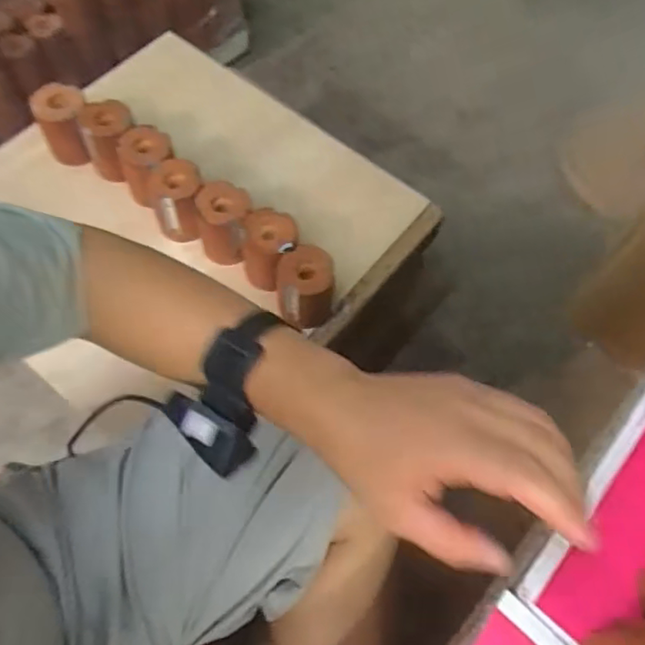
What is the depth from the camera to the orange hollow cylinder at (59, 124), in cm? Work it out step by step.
Edges: (54, 82), (62, 164)
Real size parallel to the image plane ≈ 12.7 cm
Apparent size = √((62 - 54)² + (164 - 82)²) = 82 px
Focal length ≈ 590 px
Distance = focal length × real size / apparent size = 590 × 12.7 / 82 = 91.4 cm
